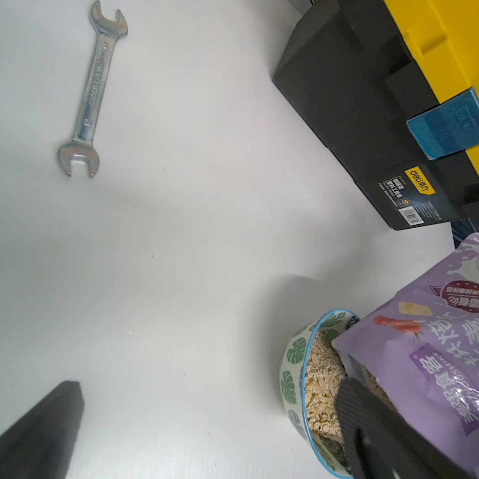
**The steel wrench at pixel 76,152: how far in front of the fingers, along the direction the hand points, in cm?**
about 13.2 centimetres

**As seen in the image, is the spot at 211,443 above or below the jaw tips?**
below

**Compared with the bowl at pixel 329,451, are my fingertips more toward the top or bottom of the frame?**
top

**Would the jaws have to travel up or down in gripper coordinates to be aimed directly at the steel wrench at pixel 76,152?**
up

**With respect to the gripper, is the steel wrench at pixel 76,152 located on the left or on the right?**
left

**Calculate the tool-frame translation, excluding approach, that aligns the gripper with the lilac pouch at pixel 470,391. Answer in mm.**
right by 192 millimetres and down by 94 millimetres

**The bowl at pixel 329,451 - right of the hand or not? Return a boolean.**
true

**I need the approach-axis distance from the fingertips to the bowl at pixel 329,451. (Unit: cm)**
about 5.8 centimetres

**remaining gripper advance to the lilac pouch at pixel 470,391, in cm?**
about 6.5 centimetres

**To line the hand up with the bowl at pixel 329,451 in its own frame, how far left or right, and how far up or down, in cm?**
right by 9.8 centimetres and down by 15.4 centimetres

